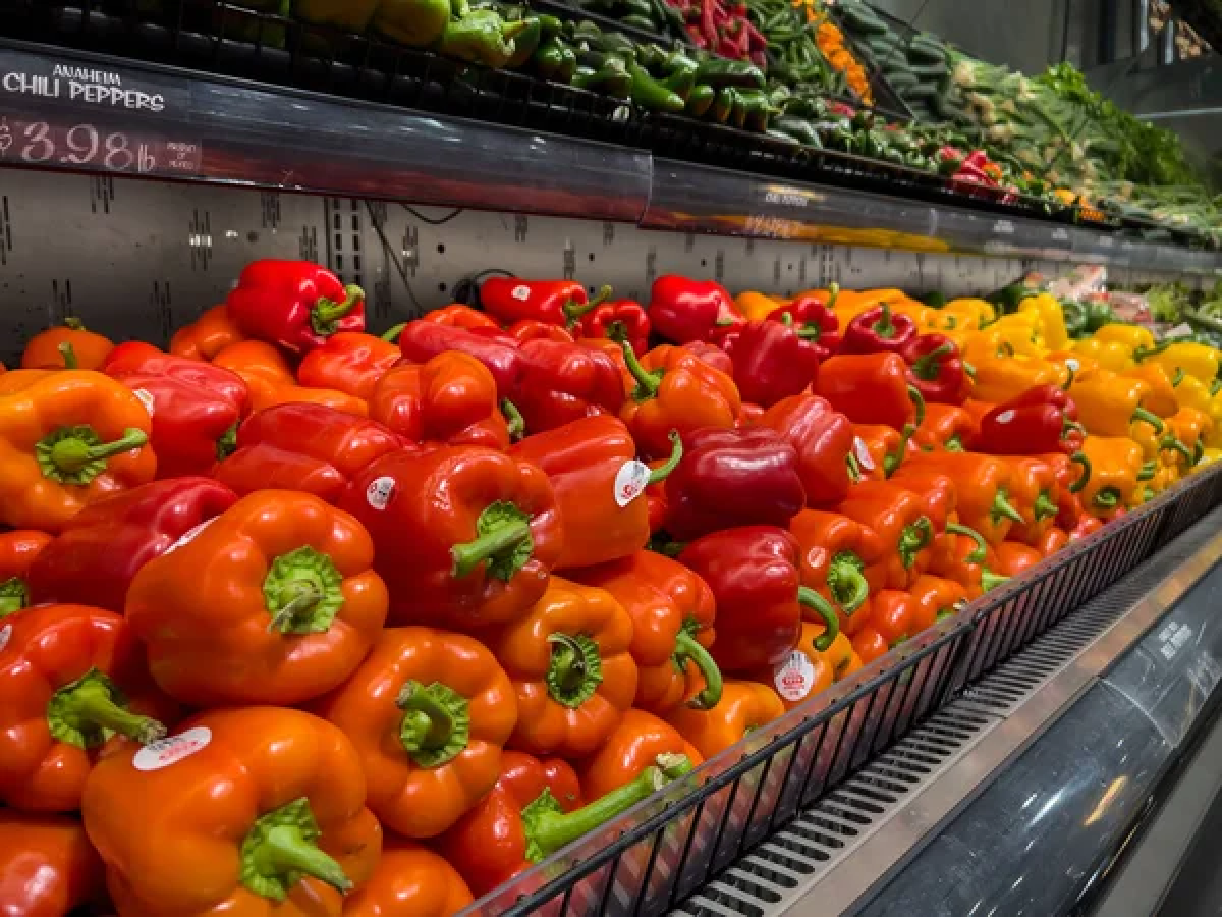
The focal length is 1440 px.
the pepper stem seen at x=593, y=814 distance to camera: 0.546 meters.
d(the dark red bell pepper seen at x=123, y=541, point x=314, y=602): 0.098 meters.
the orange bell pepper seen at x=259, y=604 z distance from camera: 0.498 meters.
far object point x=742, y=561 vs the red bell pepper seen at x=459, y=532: Point x=742, y=561.
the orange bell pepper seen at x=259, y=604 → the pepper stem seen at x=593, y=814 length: 0.150 meters.
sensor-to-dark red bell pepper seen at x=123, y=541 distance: 0.552 meters.
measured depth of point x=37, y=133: 0.592 meters.
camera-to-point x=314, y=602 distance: 0.503 meters.
